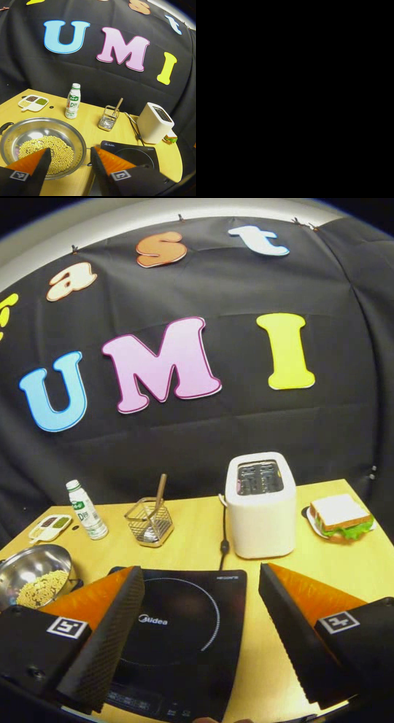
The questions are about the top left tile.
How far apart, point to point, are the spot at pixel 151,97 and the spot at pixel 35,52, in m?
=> Close to 1.016m.
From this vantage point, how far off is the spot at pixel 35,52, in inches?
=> Looks like 23.9in.
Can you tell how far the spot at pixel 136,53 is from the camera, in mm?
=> That's 690mm.
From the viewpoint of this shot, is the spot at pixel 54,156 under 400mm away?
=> Yes.
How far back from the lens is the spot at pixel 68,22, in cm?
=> 54.7cm or so.
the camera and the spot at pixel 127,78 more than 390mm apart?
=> Yes.
